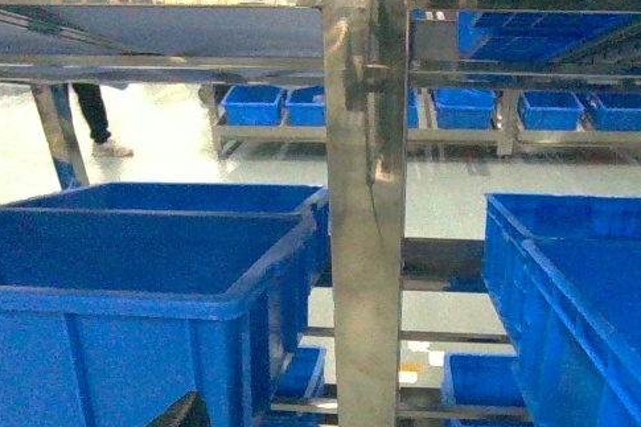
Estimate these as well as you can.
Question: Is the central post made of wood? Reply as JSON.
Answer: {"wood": false, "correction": "The central post is shiny metal."}

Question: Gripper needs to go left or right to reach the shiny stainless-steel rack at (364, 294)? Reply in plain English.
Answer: Should be left.

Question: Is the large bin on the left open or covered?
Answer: The large bin on the left is open.

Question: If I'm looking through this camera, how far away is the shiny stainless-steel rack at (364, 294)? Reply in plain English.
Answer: Its depth is about 29.8 centimeters.

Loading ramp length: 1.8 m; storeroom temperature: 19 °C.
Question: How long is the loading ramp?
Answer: The loading ramp is 1.8 m long.

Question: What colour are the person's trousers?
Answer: The person's trousers are black.

